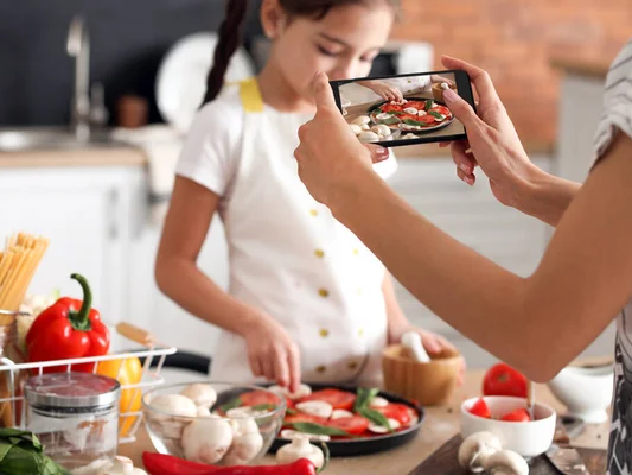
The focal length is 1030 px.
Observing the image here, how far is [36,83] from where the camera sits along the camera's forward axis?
12.8ft

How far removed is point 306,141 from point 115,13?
3.14 meters

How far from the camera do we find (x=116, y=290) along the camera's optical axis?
347 cm

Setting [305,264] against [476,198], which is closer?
[305,264]

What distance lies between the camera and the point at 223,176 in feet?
5.65

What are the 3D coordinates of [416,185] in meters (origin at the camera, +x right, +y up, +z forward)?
(0.36, 0.18, 3.68)

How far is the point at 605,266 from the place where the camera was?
0.80m

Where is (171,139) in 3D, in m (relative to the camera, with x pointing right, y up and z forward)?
(-0.52, 0.35, 3.71)

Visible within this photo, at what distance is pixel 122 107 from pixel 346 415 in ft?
8.78

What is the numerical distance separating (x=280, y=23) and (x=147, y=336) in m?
0.59

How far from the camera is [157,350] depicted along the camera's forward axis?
136 centimetres

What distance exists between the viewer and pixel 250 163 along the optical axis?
175 centimetres

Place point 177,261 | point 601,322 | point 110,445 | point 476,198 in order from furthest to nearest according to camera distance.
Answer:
point 476,198 → point 177,261 → point 110,445 → point 601,322

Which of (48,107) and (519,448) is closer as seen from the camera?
(519,448)

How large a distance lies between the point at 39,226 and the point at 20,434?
92.7 inches

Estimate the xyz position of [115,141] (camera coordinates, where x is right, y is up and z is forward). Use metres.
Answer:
(-0.71, 0.34, 3.68)

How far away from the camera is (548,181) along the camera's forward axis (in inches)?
44.6

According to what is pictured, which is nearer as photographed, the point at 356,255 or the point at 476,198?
the point at 356,255

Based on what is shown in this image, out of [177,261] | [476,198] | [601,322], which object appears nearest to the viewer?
[601,322]

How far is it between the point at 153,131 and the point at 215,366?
2086 mm

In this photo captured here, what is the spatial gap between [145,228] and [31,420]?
7.49 ft

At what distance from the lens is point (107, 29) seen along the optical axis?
3968 millimetres

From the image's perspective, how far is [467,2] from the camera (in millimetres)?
4212
